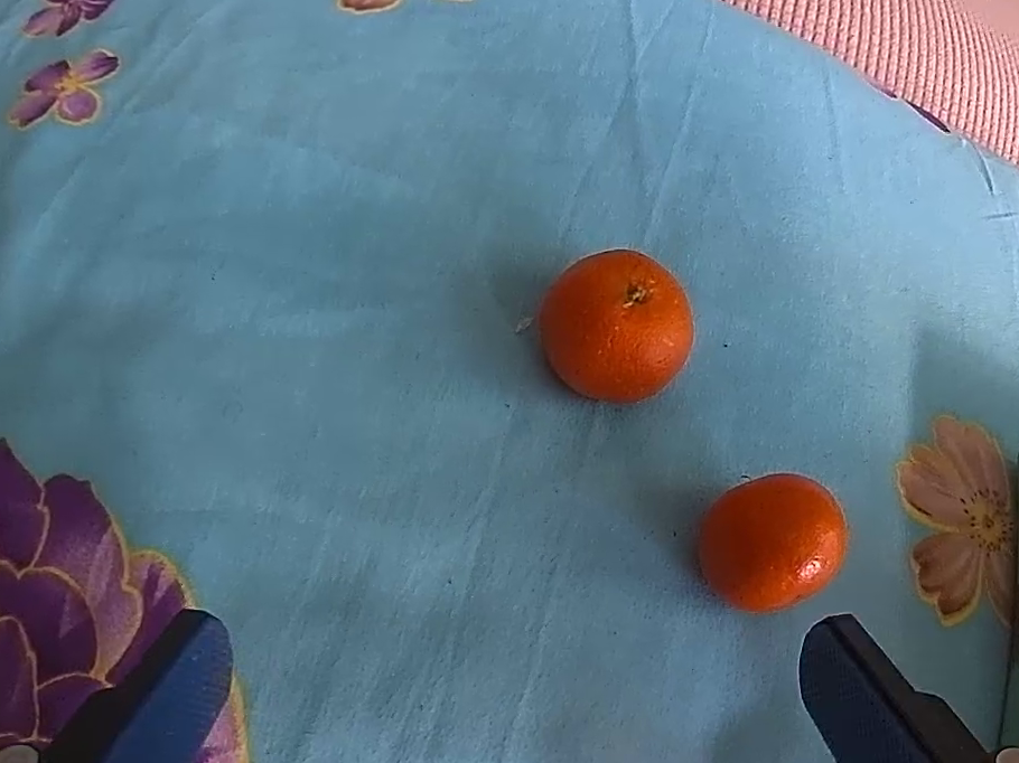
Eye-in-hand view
Straight-line distance, the blue floral cloth at x=140, y=265 to the orange at x=613, y=320: 12.8 cm.
The orange at x=613, y=320 has a width of 3.7 cm.
